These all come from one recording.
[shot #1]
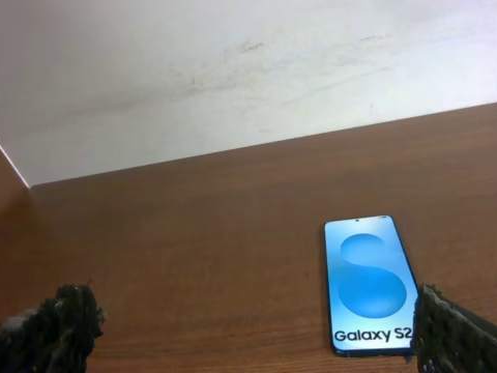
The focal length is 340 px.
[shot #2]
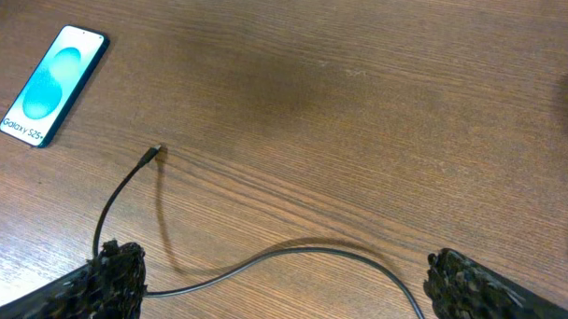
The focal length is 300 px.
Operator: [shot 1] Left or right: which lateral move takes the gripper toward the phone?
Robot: right
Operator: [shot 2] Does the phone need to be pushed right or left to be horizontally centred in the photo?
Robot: right
